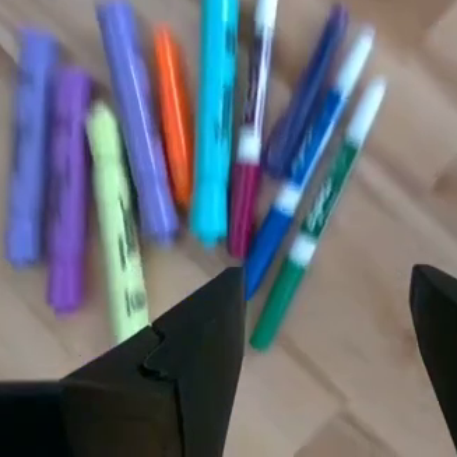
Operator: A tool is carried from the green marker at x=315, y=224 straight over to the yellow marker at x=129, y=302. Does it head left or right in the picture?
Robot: Left
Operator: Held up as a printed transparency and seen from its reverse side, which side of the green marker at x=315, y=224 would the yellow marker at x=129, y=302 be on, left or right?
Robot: Right
